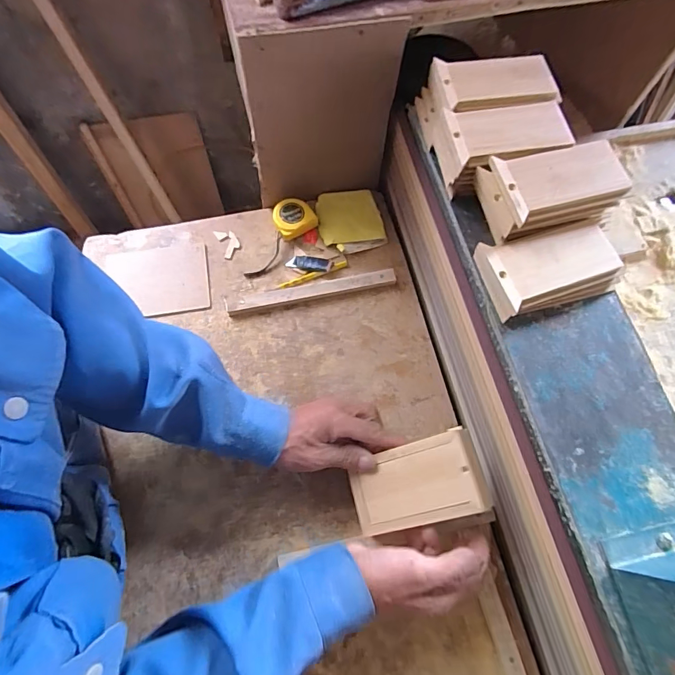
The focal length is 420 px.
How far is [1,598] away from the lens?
140 mm

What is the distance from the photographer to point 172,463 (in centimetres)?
50.1

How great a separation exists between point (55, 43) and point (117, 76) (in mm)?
144

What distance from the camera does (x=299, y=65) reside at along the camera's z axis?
18.32 inches

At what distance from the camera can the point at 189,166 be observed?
137.9 cm

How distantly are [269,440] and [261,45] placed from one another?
39.6 cm

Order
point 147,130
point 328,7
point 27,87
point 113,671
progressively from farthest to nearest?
point 147,130 → point 27,87 → point 328,7 → point 113,671

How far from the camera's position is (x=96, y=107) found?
3.604 feet

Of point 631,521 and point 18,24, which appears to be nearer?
point 631,521

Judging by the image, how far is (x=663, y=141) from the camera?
682mm

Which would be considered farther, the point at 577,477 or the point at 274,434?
the point at 274,434

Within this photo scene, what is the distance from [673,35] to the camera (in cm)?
62.1

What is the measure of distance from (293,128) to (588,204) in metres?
0.353

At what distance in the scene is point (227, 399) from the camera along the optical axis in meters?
0.414

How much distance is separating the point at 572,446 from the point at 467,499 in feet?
0.343

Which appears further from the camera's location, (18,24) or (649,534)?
(18,24)

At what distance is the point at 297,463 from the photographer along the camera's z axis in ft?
1.392

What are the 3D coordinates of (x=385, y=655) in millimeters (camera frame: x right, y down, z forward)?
(49, 329, 439)

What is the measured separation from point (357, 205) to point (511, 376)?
0.369 metres

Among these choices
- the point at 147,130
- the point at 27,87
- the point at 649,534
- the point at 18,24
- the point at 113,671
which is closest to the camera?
the point at 113,671

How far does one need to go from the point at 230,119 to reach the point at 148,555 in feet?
3.890

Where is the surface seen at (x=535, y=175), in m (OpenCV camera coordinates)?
(0.185, -0.151, 0.396)

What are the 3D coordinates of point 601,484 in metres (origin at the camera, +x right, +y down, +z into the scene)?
(0.218, 0.121, 0.352)
